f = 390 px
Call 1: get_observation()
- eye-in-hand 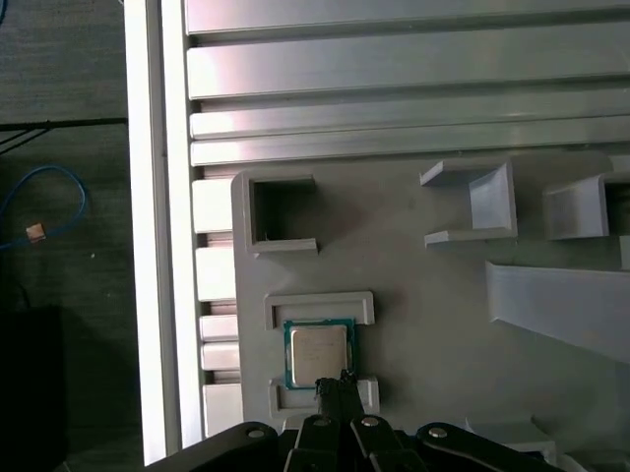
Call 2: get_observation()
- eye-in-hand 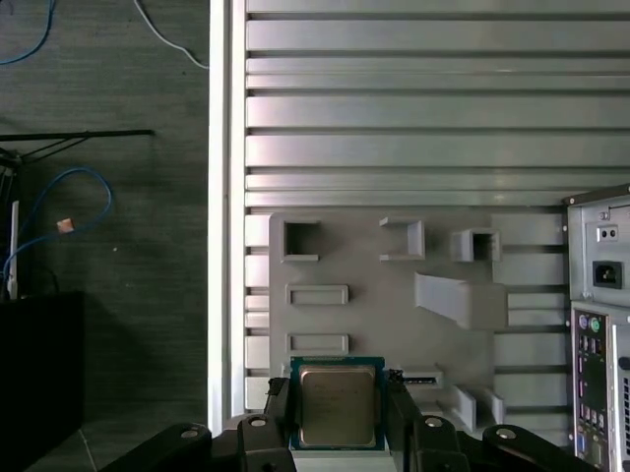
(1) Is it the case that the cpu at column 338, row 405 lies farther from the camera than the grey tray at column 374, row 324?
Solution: no
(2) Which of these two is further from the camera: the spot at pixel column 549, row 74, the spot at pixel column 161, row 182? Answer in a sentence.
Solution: The spot at pixel column 161, row 182 is further.
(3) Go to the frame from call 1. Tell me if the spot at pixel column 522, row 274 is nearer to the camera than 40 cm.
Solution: yes
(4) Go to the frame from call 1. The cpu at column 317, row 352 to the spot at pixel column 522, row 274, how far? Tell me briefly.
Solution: Around 10.8 cm.
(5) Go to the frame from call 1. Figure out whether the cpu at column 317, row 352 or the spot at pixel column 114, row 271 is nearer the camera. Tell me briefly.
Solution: The cpu at column 317, row 352, I think.
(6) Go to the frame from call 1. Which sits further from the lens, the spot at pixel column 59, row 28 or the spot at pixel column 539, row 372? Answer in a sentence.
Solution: My answer is the spot at pixel column 59, row 28.
